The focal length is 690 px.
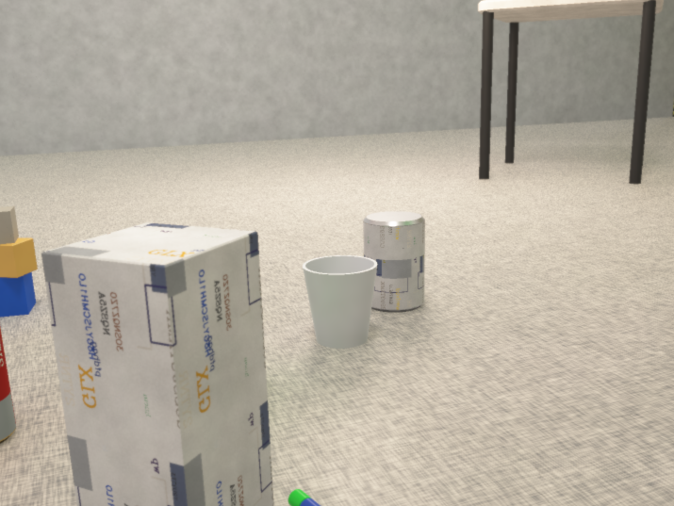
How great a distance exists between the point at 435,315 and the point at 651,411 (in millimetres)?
288

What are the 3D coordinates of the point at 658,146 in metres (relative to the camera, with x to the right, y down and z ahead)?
(1.207, -0.400, 2.586)

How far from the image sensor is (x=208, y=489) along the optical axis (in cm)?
32.6

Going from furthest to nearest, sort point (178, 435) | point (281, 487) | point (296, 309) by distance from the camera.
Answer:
point (296, 309)
point (281, 487)
point (178, 435)

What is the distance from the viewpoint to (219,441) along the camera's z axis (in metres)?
0.331

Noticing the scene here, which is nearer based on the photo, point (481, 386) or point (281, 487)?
point (281, 487)

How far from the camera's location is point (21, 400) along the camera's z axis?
0.610 metres

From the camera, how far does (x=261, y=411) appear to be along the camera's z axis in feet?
1.196

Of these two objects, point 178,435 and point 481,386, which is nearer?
point 178,435

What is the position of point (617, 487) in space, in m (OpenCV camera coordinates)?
(0.187, 0.157, 0.456)

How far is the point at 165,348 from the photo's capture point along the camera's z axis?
0.295 m

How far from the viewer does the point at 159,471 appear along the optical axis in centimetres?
31.5

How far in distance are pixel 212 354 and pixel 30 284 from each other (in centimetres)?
64.5

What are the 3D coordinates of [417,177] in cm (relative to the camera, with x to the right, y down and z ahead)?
(22.7, -21.3, 194.9)

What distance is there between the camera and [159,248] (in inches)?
12.43

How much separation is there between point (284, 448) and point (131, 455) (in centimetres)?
21.1

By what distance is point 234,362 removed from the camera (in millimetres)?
337

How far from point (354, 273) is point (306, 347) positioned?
9.9cm

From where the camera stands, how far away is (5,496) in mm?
466

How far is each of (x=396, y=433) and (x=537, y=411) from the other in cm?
12.3

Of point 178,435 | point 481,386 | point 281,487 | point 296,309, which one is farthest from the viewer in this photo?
point 296,309

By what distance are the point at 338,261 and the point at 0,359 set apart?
352mm
